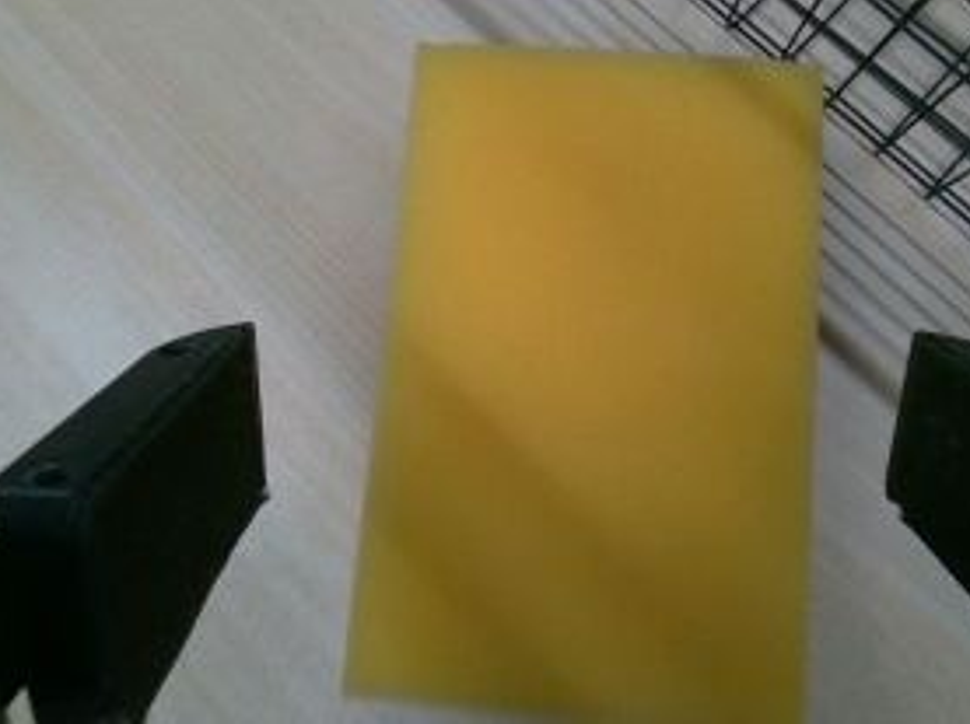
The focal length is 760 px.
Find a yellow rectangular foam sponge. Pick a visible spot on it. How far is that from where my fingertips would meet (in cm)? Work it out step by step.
Where the fingertips would meet: pixel (559, 348), depth ≈ 11.2 cm
Yellow rectangular foam sponge: pixel (586, 554), depth ≈ 11.2 cm
Ahead = object depth - fingertip depth = 11.2 - 11.2 = 0.0 cm
Right of the fingertips ≈ 0.4 cm
Down from the fingertips ≈ 3.1 cm
Distance = √(ahead² + right² + down²) = √(0.0² + 0.4² + 3.1²) = 3.1 cm
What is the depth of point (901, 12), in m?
0.157
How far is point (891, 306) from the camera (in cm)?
14.9
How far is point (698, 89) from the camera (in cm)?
12.4
